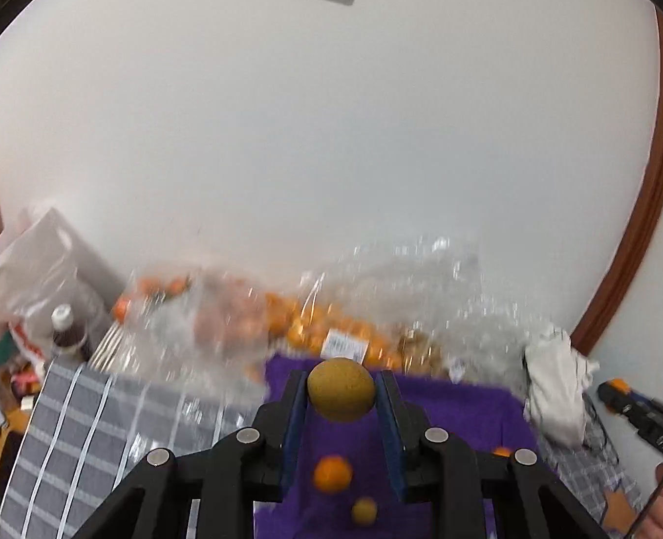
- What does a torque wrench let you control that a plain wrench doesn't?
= It lets you tighten a fastener to a specific torque.
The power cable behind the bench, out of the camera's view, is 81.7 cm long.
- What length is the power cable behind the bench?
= The power cable behind the bench is 81.7 cm long.
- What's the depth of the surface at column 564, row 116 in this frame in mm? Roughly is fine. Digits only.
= 358
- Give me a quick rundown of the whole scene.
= A black two-jaw gripper holds a round tan fruit above a purple cloth with other small round fruit on it. Clear plastic bags, some with orange items inside, sit along the back against a plain white wall. A checked grey cloth is on the left, and part of another black device shows at the right edge.
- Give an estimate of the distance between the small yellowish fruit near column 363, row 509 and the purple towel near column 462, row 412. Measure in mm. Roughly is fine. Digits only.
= 231
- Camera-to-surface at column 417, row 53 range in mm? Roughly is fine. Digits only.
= 331
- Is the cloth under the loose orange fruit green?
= No, that cloth is purple.
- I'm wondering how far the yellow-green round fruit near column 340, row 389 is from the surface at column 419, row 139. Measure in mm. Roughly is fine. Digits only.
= 385
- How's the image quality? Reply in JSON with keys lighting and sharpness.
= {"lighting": "bright enough, fairly even indoor light", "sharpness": "somewhat soft"}
